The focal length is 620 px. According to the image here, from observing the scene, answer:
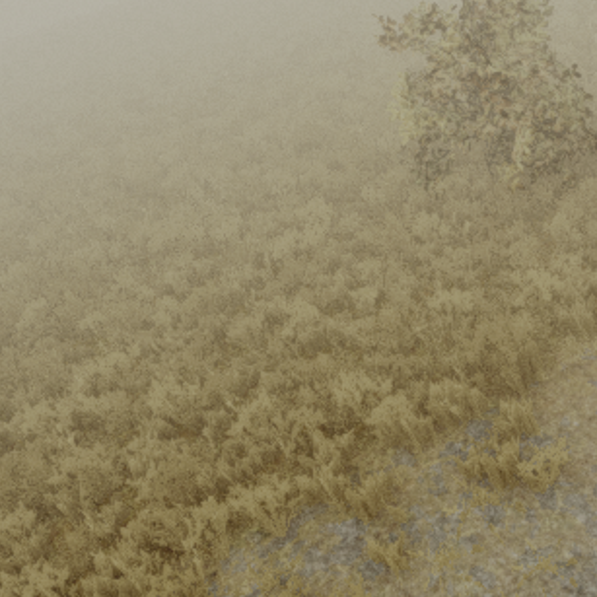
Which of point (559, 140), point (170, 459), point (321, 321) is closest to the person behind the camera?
point (170, 459)

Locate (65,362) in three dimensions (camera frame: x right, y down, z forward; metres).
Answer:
(-3.26, 0.90, 9.15)

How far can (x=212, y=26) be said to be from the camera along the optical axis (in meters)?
25.2

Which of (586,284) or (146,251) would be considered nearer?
(586,284)

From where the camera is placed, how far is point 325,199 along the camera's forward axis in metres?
10.5

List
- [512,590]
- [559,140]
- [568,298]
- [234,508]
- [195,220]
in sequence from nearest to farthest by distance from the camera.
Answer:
[512,590] < [234,508] < [568,298] < [559,140] < [195,220]

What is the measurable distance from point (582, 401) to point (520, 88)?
4.57 m

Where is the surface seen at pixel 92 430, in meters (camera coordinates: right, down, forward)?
(-2.37, 1.54, 7.50)

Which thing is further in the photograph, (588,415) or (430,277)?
(430,277)

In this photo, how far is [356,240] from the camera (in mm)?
9060

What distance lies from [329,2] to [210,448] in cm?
1926

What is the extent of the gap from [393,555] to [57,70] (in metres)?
27.7

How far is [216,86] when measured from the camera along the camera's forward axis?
1677 cm

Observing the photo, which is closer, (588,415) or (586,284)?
(588,415)

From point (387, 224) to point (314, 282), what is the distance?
128 cm

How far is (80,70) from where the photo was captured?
2431cm

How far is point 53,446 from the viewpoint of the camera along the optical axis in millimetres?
7292

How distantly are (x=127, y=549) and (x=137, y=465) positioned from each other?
1.09 metres

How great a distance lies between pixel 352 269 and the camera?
8.56 meters

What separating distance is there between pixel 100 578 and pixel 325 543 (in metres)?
2.00

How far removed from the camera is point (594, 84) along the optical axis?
10945 mm

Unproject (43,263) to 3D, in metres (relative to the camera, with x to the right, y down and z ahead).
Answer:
(-4.12, -0.58, 10.59)
